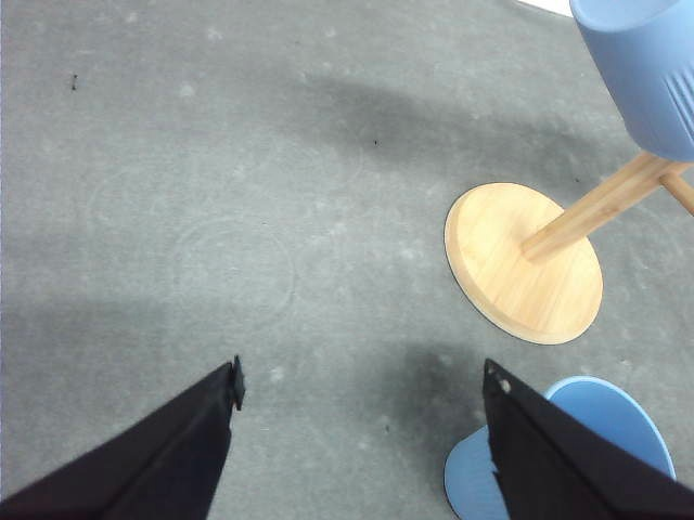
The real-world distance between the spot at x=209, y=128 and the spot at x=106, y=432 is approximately 9.0in.
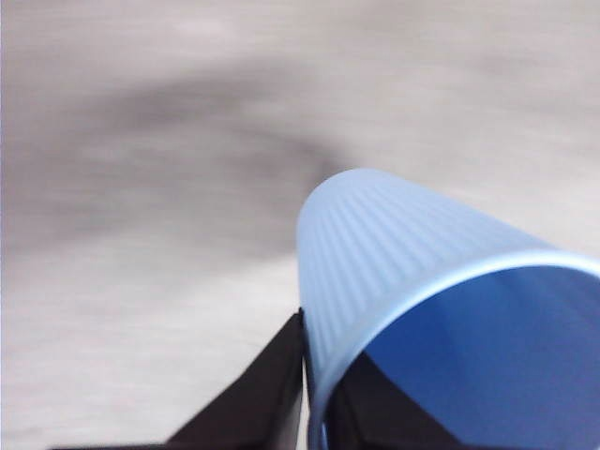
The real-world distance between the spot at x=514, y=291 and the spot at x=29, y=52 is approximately 8.0in.
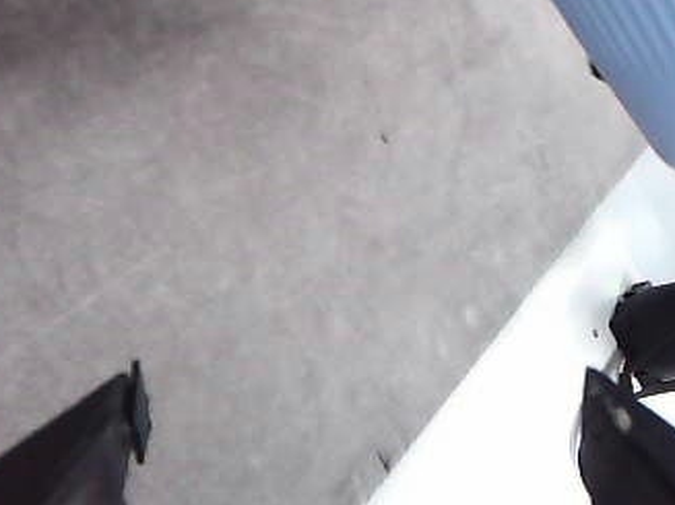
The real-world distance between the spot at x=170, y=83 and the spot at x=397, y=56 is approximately 6.1in.
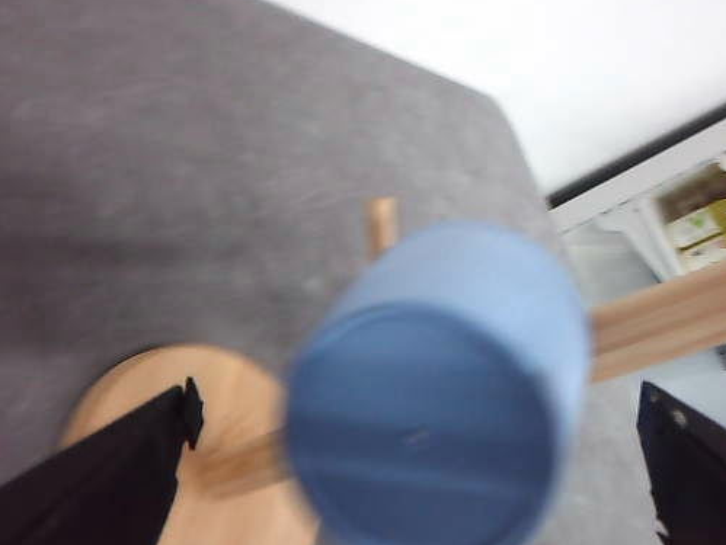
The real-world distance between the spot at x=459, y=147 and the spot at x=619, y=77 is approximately 17.8in.
